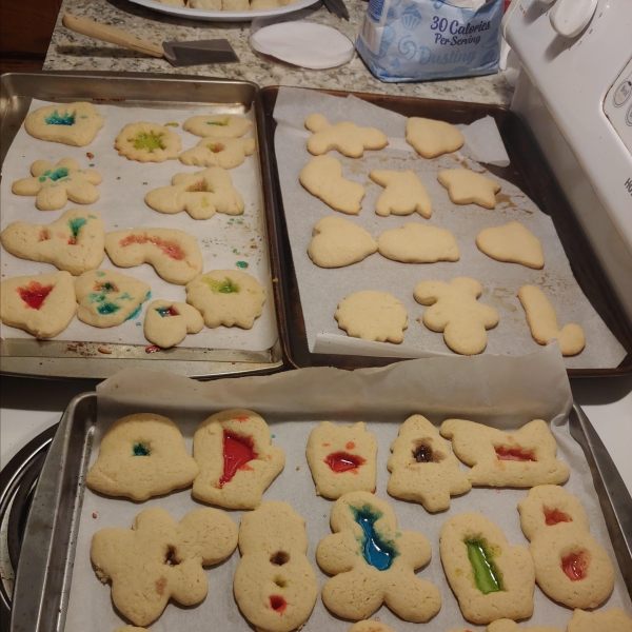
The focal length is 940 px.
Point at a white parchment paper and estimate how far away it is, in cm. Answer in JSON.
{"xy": [410, 274], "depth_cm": 94.4}
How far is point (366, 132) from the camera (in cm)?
105.0
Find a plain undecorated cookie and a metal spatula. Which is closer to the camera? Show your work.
Plain undecorated cookie: pixel (418, 244), depth: about 95.0 cm
Metal spatula: pixel (155, 50), depth: about 108.1 cm
Depths: 95.0 < 108.1
Closer to the camera: plain undecorated cookie
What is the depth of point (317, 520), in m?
0.769
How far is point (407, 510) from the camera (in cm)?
78.1
